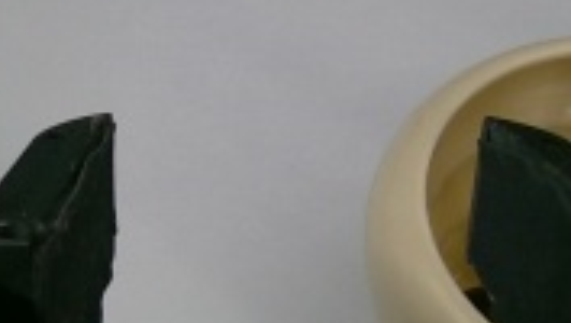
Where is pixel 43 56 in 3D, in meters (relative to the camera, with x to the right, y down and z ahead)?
(-0.122, -0.053, 0.342)

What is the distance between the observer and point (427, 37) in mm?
304

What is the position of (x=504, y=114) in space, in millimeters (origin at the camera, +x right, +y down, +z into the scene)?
(53, -12, 176)

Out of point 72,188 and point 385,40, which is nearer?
point 72,188

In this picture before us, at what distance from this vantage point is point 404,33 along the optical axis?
0.308m

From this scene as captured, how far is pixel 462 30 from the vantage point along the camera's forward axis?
303mm

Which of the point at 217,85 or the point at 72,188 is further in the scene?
the point at 217,85

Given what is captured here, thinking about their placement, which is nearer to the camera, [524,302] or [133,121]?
[524,302]

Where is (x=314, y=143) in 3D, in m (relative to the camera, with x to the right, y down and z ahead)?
(0.011, -0.007, 0.282)

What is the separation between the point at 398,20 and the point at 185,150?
0.362ft

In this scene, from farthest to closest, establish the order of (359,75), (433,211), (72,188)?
(359,75) > (433,211) > (72,188)

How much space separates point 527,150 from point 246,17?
25.4 centimetres

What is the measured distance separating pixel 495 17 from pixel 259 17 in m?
0.105

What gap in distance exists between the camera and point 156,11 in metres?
0.346

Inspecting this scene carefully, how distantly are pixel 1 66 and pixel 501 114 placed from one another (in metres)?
0.262

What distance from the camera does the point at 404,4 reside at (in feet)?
1.042

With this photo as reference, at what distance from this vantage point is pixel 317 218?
10.34 inches

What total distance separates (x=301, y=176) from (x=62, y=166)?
194mm

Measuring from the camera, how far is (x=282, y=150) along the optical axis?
0.283 m

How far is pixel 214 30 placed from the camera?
1.085 feet

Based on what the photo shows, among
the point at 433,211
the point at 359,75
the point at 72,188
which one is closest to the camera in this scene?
the point at 72,188

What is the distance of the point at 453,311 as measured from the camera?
0.134 meters
